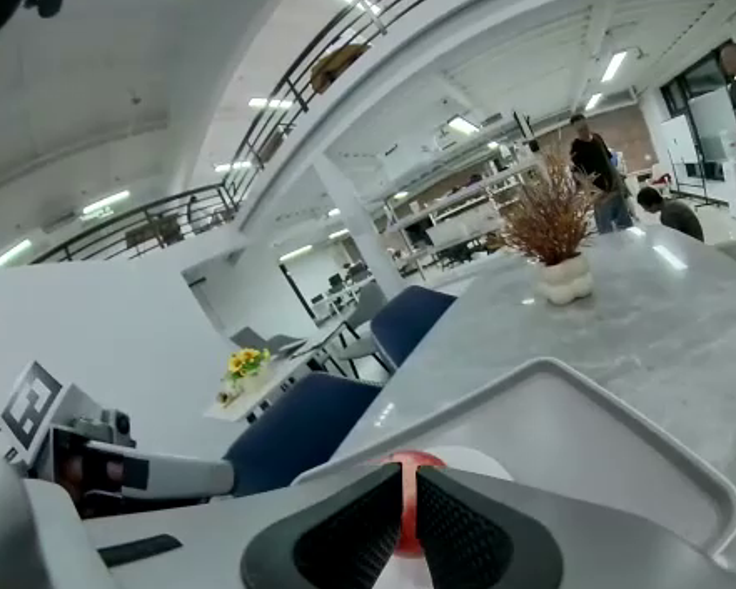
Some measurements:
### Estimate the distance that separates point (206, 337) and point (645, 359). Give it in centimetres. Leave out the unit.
306

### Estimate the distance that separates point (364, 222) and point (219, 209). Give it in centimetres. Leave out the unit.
338

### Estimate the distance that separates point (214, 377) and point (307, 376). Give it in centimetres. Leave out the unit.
240

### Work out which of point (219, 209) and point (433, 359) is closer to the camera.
point (433, 359)

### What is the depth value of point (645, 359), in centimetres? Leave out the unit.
18

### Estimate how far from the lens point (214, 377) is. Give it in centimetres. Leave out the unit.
234

